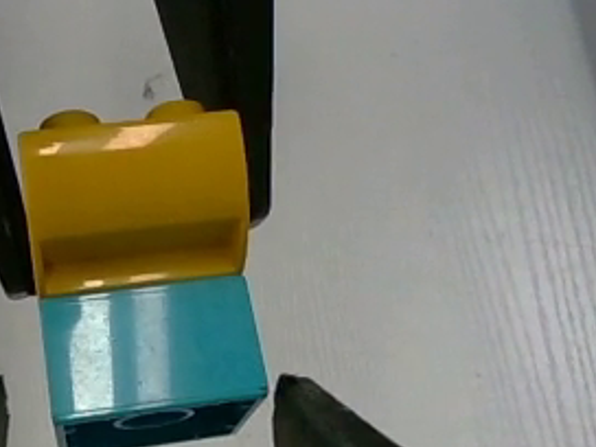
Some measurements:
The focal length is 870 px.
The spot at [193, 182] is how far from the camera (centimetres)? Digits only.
12.3
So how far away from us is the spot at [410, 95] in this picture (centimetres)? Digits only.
45.4
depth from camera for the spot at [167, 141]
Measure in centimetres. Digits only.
12.2
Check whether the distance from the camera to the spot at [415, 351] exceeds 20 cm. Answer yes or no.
yes
